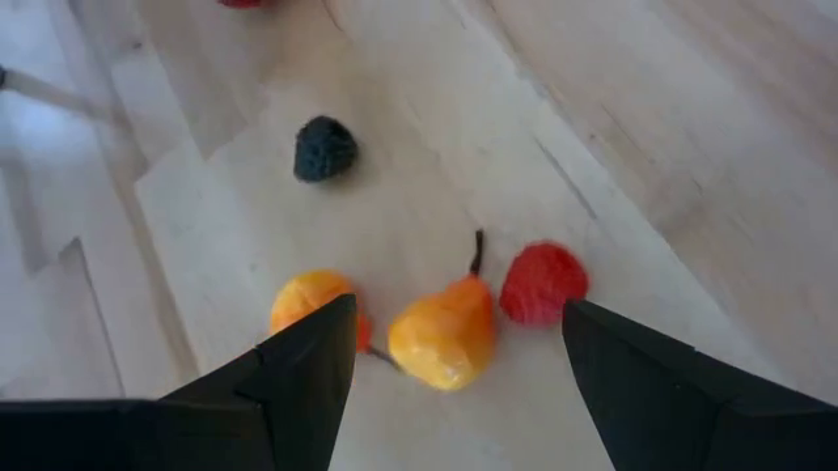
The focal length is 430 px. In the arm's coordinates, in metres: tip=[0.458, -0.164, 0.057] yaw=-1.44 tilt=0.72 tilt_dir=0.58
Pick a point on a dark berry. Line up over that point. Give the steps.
Dark berry: pixel (322, 148)
Where the gripper would land: (474, 318)
Offset right in the image: about -0.053 m
Offset up in the image: about 0.063 m
Image right, in the arm's axes = (cos(yaw), sin(yaw)) = (cos(-1.44), sin(-1.44)) = (0.130, -0.991)
Image up, in the arm's axes = (-sin(yaw), cos(yaw)) = (0.991, 0.130)
Move = offset right * image right + offset up * image up = -0.053 * (0.130, -0.991) + 0.063 * (0.991, 0.130) = (0.056, 0.061) m
New position = tip + move = (0.458, -0.164) + (0.056, 0.061) = (0.514, -0.103) m
Distance to move = sqrt(0.056^2 + 0.061^2) = 0.083 m
Lined up already (within 0.02 m)? 0.083 >= 0.02, so no
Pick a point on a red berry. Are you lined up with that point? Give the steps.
Red berry: pixel (542, 280)
Where the gripper would land: (474, 318)
Offset right in the image: about 0.020 m
Offset up in the image: about 0.011 m
Image right, in the arm's axes = (cos(yaw), sin(yaw)) = (cos(-1.44), sin(-1.44)) = (0.130, -0.991)
Image up, in the arm's axes = (-sin(yaw), cos(yaw)) = (0.991, 0.130)
Move = offset right * image right + offset up * image up = 0.020 * (0.130, -0.991) + 0.011 * (0.991, 0.130) = (0.014, -0.018) m
New position = tip + move = (0.458, -0.164) + (0.014, -0.018) = (0.472, -0.182) m
Distance to move = sqrt(0.014^2 + (-0.018)^2) = 0.023 m
Lined up (within 0.02 m)? 0.023 >= 0.02, so no
